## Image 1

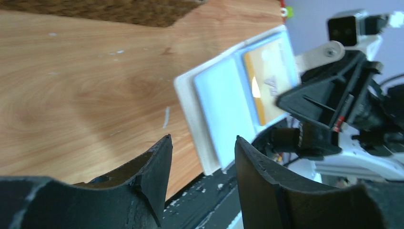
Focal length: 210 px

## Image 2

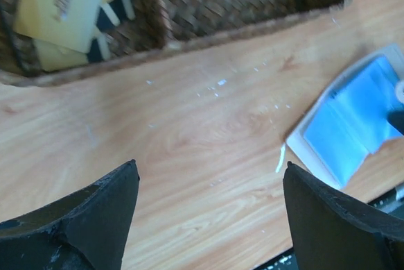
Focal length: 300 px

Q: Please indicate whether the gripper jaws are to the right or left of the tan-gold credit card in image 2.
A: right
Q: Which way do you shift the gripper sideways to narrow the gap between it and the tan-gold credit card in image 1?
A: right
